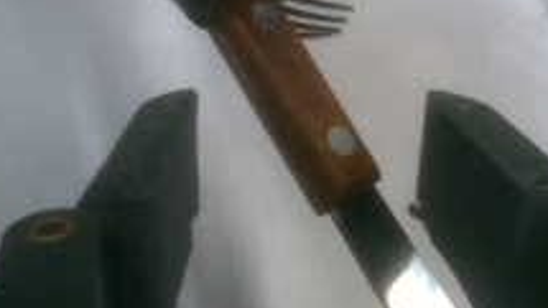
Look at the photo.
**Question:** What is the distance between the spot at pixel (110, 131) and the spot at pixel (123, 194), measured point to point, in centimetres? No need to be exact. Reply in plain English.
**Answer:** The distance from the spot at pixel (110, 131) to the spot at pixel (123, 194) is 8 cm.

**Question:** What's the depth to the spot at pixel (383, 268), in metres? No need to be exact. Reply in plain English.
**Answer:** The range from the camera to the spot at pixel (383, 268) is 0.09 m.

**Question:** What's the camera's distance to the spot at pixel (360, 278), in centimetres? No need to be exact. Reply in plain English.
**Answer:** In camera coordinates, the spot at pixel (360, 278) has a depth of 16 cm.

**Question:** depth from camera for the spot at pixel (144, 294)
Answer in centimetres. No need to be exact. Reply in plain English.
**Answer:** The estimated depth of the spot at pixel (144, 294) from the camera is 7 cm.

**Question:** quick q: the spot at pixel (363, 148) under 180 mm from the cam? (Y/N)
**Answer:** Y.

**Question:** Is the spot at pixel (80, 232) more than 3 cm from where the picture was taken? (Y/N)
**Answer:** Y.

